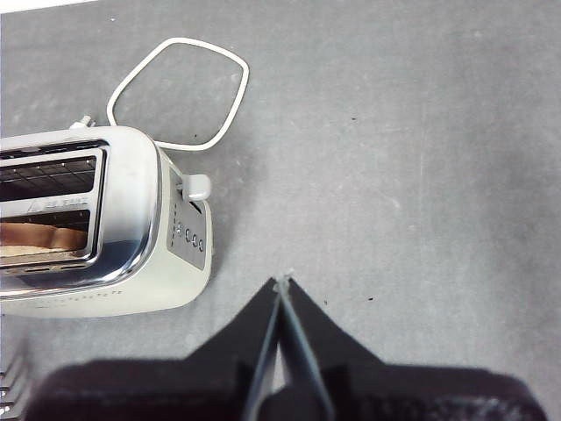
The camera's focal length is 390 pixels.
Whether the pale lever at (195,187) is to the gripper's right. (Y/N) N
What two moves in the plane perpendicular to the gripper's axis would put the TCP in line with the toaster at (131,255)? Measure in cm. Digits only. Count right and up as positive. (-12.7, -8.1)
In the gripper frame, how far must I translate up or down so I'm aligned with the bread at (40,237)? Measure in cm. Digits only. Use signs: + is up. -5.9
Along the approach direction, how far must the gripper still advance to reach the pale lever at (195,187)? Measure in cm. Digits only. 25.4
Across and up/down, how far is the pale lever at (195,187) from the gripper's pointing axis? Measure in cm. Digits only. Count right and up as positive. (-8.9, -4.8)
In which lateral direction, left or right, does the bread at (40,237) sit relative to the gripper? left
